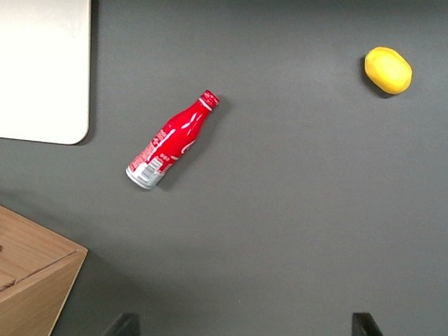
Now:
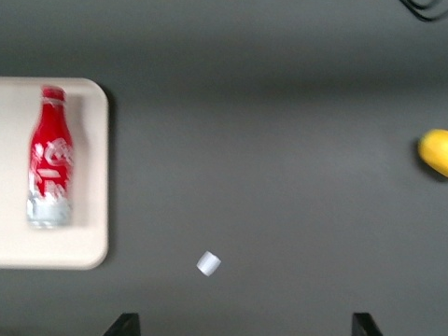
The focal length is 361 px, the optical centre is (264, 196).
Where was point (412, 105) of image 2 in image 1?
[364, 23]
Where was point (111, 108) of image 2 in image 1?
[94, 4]
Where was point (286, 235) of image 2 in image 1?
[240, 132]
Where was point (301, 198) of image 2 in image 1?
[256, 100]
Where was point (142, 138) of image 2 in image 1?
[121, 34]
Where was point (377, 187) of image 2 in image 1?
[324, 96]
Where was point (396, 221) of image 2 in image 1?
[337, 128]
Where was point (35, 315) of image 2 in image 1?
[28, 181]
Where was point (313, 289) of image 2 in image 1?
[260, 180]
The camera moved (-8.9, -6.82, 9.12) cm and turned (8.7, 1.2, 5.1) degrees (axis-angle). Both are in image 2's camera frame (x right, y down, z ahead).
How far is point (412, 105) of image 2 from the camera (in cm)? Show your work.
Match in image 1: (364, 23)
Lens distortion: small
Without the rotation = (364, 23) rotated by (-8.7, -1.2, -5.1) degrees = (338, 80)
Shift in x = 338 - 412 = -74 px
Pixels from centre = 338 - 264 = 74 px
Depth = (focal length × move right - pixels from centre × move ahead) / shift = (361 × (-8.9) - 74 × 9.12) / (-74) = (-3212.9 - 674.88) / (-74) = -3887.78 / (-74) = 52.5 cm
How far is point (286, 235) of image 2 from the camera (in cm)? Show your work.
Match in image 1: (240, 132)
Lens distortion: small
Without the rotation = (240, 132) rotated by (-8.7, -1.2, -5.1) degrees = (230, 190)
Shift in x = 230 - 286 = -56 px
Pixels from centre = 230 - 264 = -34 px
Depth = (focal length × move right - pixels from centre × move ahead) / shift = (361 × (-8.9) - (-34) × 9.12) / (-56) = (-3212.9 - (-310.08)) / (-56) = -2902.82 / (-56) = 51.8 cm
